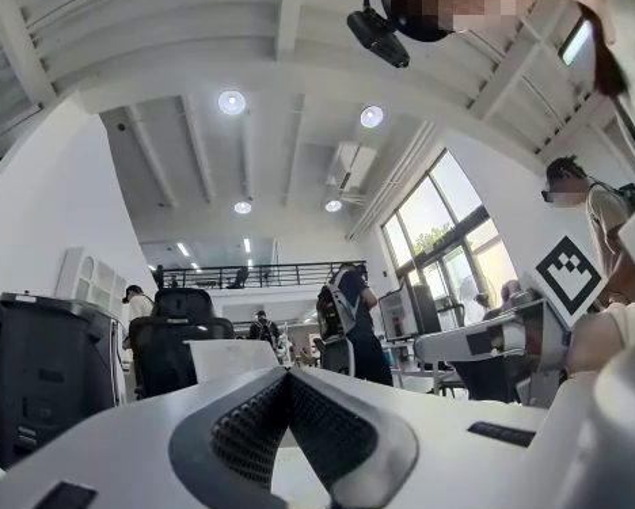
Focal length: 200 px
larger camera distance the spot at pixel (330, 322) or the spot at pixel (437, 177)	The spot at pixel (437, 177).
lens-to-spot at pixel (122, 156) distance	13.4ft.
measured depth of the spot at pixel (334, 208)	22.5ft.
